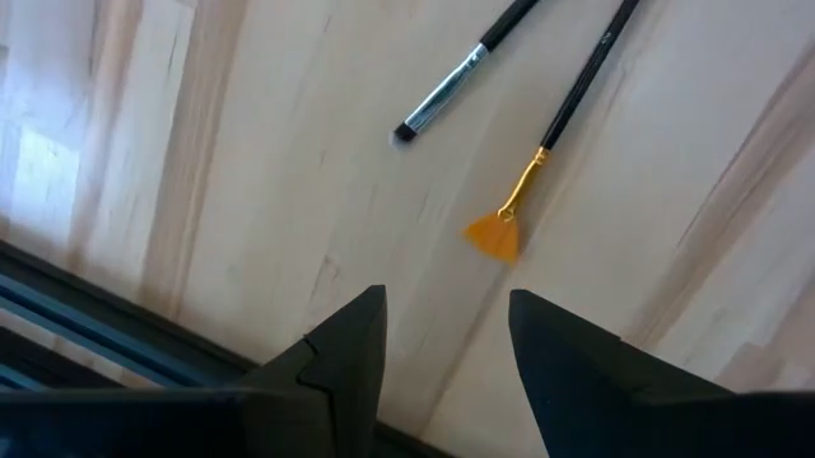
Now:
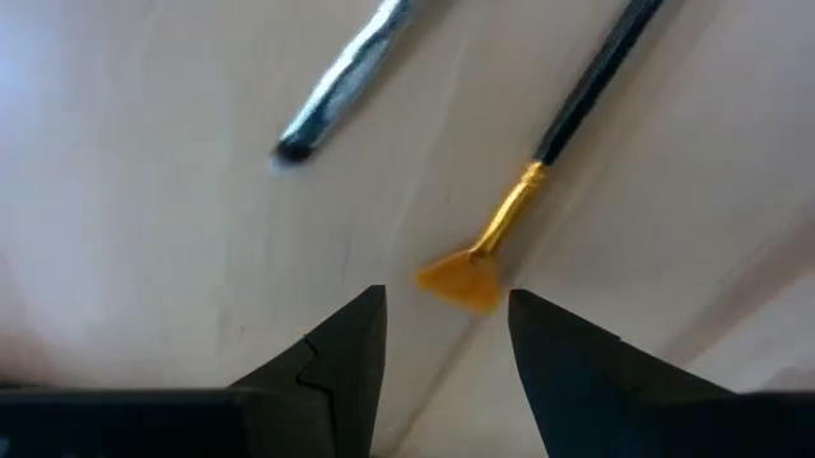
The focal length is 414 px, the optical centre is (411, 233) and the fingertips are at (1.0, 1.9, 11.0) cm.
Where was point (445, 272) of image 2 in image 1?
[483, 227]
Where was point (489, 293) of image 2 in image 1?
[514, 246]
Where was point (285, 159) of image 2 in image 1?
[399, 139]
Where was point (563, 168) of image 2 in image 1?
[558, 153]
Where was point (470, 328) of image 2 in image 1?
[501, 277]
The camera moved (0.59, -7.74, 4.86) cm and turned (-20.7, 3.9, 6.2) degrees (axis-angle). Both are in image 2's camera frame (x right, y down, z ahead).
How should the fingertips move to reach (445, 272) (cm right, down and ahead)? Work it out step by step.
In image 1: (483, 227)
Lens distortion: small
With the camera's turn undone = (483, 227) rotated by (20.7, -3.9, -6.2) degrees = (449, 64)
Disparity in y = 64 − 272 = -208 px
Pixels from centre = 64 − 233 = -169 px
Depth = (focal length × move down − pixels from centre × move ahead) ÷ disparity = (414 × (-7.74) − (-169) × 4.86) ÷ (-208) = (-3204.36 − (-821.34)) ÷ (-208) = -2383.02 ÷ (-208) = 11.5 cm
Right of the camera = (x − centre x) × depth ÷ focal length = (445 − 411) × 11.5 ÷ 414 = 0.9 cm
Down from the camera = (y − centre y) × depth ÷ focal length = (272 − 233) × 11.5 ÷ 414 = 1.1 cm
Offset = (right, down, depth) − fingertips = (0.9, 1.1, 11.5) − (1.0, 1.9, 11.0) = (-0.1, -0.8, 0.5) cm
Between the fingers? maybe
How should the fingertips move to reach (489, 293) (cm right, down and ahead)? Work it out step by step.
In image 1: (514, 246)
Lens distortion: small
With the camera's turn undone = (514, 246) rotated by (20.7, -3.9, -6.2) degrees = (482, 82)
Disparity in y = 82 − 293 = -211 px
Pixels from centre = 82 − 233 = -151 px
Depth = (focal length × move down − pixels from centre × move ahead) ÷ disparity = (414 × (-7.74) − (-151) × 4.86) ÷ (-211) = (-3204.36 − (-733.86)) ÷ (-211) = -2470.5 ÷ (-211) = 11.7 cm
Right of the camera = (x − centre x) × depth ÷ focal length = (489 − 411) × 11.7 ÷ 414 = 2.2 cm
Down from the camera = (y − centre y) × depth ÷ focal length = (293 − 233) × 11.7 ÷ 414 = 1.7 cm
Offset = (right, down, depth) − fingertips = (2.2, 1.7, 11.7) − (1.0, 1.9, 11.0) = (1.2, -0.2, 0.7) cm
Between the fingers? maybe
